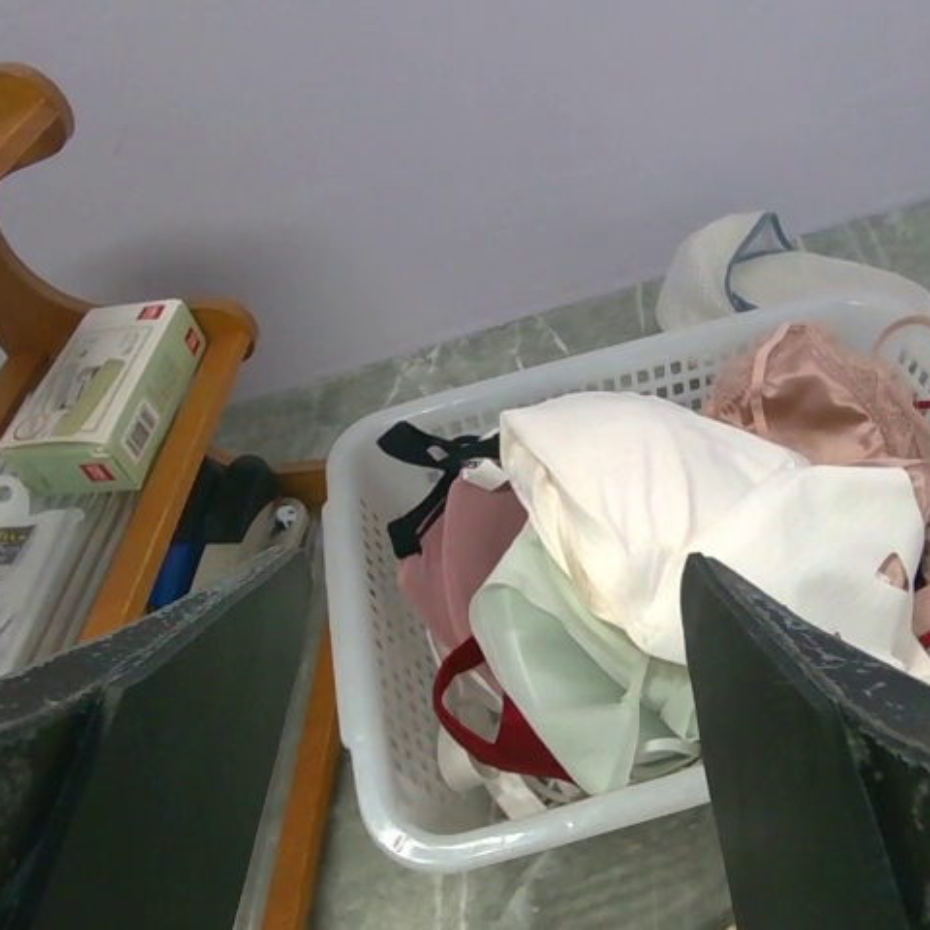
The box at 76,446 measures 6.4 cm across.
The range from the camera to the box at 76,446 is 38.0 cm.
